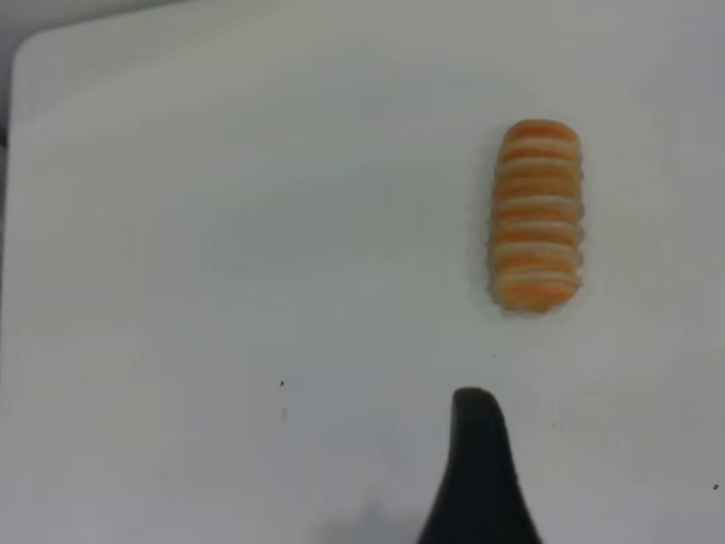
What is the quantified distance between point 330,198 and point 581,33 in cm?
25.2

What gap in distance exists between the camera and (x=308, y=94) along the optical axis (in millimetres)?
589

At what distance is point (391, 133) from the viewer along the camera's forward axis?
0.568m

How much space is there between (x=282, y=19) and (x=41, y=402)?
376 millimetres

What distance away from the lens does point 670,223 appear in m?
0.514

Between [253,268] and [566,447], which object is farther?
[253,268]

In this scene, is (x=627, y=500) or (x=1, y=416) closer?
(x=627, y=500)

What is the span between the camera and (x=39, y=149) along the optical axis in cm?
59.9

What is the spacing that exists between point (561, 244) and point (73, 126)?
42.1 centimetres

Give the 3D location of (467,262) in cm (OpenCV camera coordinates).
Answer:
(7.3, -1.3, 52.2)

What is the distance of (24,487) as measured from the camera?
0.500 meters

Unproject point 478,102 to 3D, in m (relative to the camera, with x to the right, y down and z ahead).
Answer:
(0.089, -0.145, 0.569)

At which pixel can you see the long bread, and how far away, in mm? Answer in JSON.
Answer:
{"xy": [536, 217], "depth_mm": 486}

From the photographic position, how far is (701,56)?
0.561 meters

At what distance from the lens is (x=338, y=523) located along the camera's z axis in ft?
1.535

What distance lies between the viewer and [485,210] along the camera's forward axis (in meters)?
0.535

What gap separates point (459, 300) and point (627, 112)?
20.4 cm

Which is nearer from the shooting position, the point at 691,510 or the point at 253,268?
the point at 691,510
